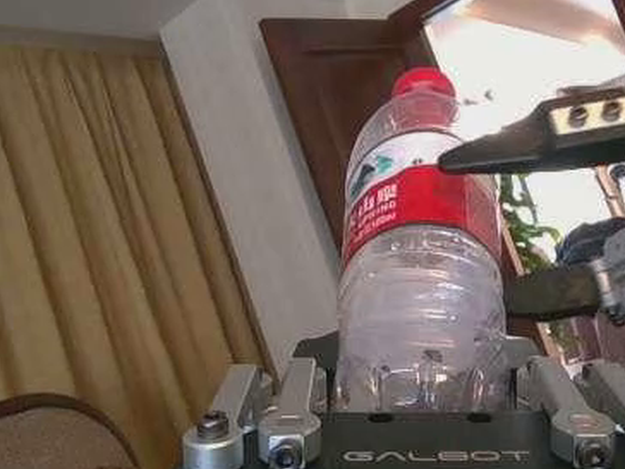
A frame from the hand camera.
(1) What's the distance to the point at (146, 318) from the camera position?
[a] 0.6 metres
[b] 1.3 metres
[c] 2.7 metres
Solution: c
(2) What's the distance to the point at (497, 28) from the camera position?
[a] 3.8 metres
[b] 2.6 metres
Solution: b
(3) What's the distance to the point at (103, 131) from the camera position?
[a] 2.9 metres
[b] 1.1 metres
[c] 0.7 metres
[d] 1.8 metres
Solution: a
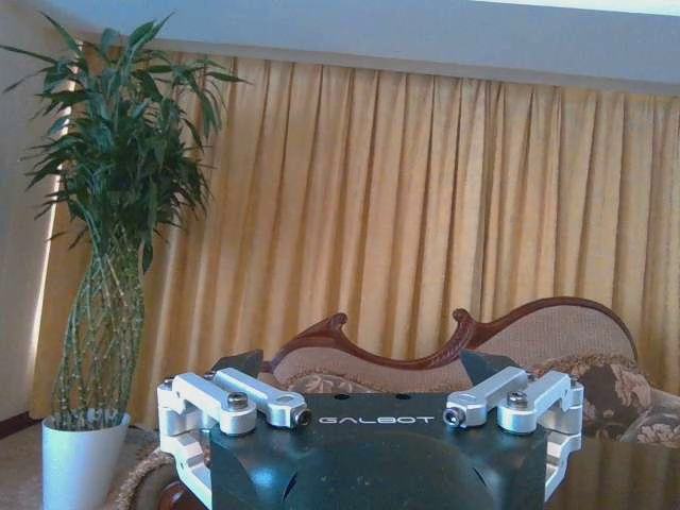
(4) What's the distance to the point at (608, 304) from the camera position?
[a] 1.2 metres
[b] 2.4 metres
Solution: b
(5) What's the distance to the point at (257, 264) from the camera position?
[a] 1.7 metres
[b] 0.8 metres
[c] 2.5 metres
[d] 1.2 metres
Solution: c
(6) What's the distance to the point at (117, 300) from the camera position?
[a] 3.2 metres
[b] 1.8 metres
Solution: b
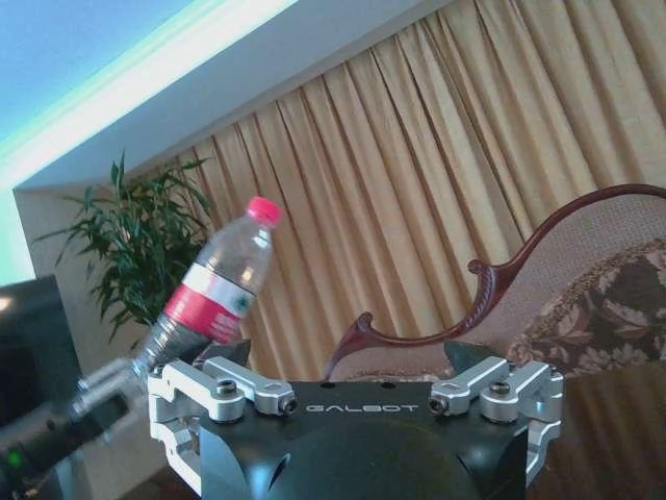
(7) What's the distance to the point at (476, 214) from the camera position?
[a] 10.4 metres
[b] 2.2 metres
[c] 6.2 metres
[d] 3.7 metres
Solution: b
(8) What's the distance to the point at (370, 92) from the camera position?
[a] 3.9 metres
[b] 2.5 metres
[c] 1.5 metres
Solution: b
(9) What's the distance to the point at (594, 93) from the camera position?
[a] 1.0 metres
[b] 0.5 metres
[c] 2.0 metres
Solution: c
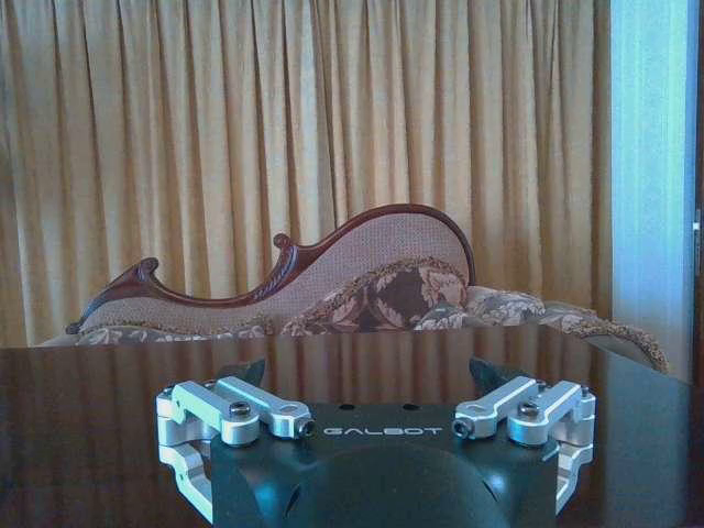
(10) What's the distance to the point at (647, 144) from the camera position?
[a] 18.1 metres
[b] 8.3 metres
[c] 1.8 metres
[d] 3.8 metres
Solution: c
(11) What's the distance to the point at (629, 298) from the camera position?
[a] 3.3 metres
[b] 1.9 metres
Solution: b
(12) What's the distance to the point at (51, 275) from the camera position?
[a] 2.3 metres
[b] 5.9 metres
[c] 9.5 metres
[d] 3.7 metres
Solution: a
